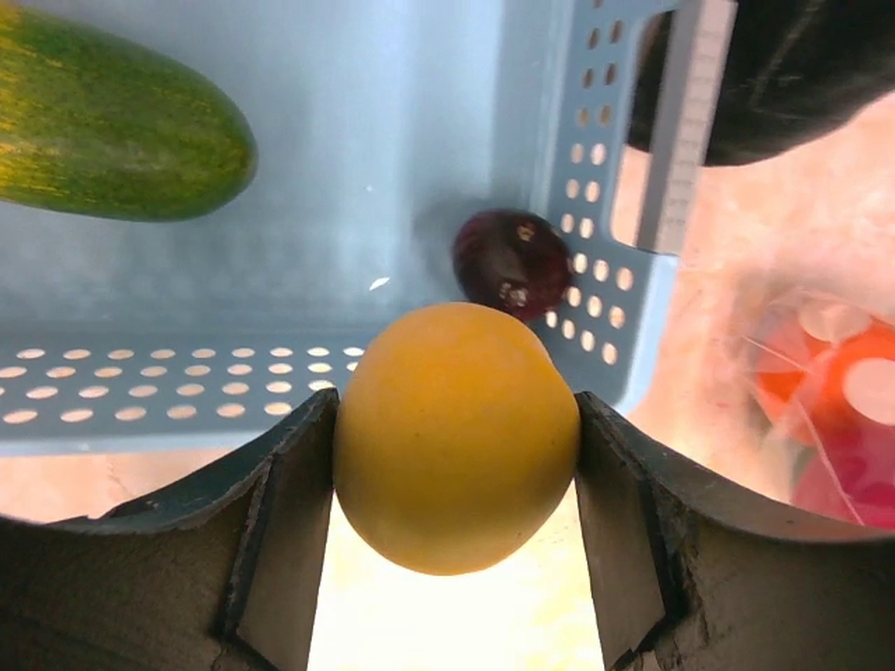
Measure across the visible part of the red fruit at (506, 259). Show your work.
Real size ≈ 5.0 cm
Opposite edges: (455, 240), (570, 283)
Apparent size = sqrt((570 - 455)^2 + (283 - 240)^2) = 123 px
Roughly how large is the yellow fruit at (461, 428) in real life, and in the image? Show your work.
Real size ≈ 6.0 cm
Opposite edges: (358, 532), (543, 348)
Apparent size = sqrt((543 - 358)^2 + (532 - 348)^2) = 261 px
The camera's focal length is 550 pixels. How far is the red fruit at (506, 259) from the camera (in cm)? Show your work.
Distance = focal length * real size / apparent size = 550 * 5.0 / 123 = 22.4 cm
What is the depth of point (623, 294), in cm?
19.9
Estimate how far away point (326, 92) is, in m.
0.214
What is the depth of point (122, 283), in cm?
21.7
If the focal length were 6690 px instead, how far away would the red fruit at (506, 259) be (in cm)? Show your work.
Distance = focal length * real size / apparent size = 6690 * 5.0 / 123 = 272.0 cm
